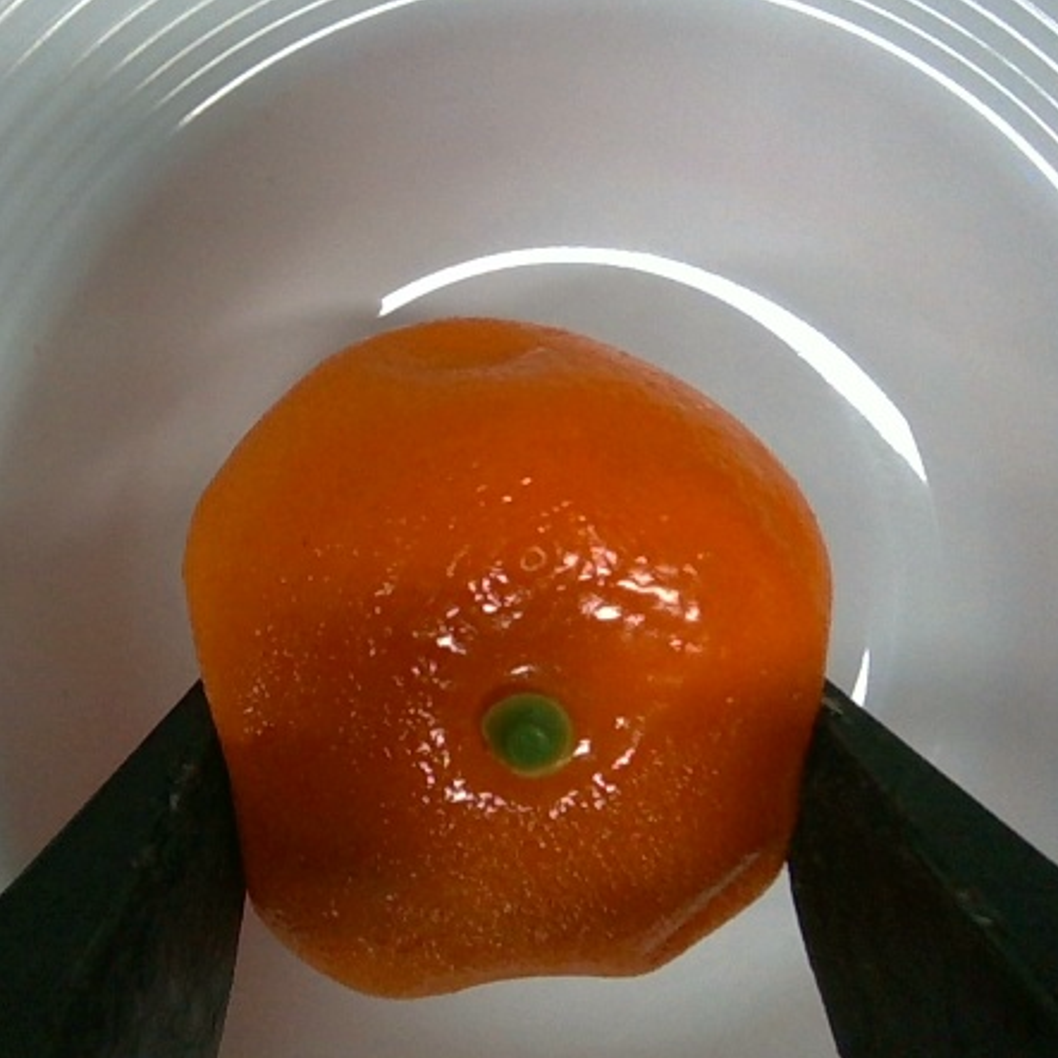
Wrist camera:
camera proximity the plate @ (x=849, y=177) vs the orange @ (x=507, y=588) = the orange
breadth of the orange @ (x=507, y=588) = 5.6 cm
Euclidean distance the plate @ (x=849, y=177) to the orange @ (x=507, y=588) = 9.0 cm
